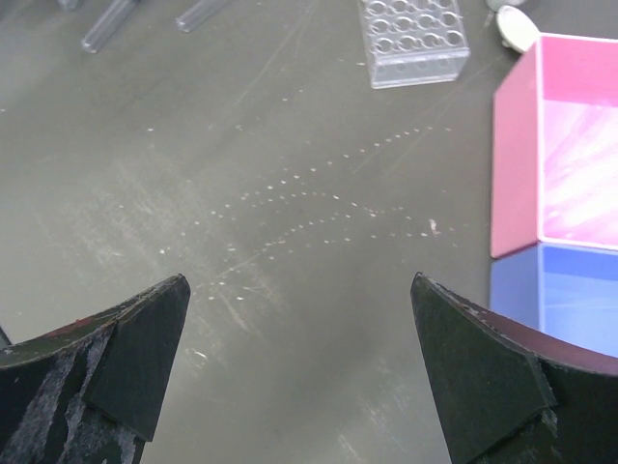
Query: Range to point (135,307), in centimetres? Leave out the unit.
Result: 10.8
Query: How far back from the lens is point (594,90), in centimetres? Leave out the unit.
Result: 30.2
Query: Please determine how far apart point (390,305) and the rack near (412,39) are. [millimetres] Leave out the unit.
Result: 217
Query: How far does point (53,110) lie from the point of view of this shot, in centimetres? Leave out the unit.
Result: 34.0
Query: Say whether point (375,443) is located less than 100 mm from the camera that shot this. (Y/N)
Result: N
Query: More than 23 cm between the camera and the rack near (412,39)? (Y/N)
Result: Y
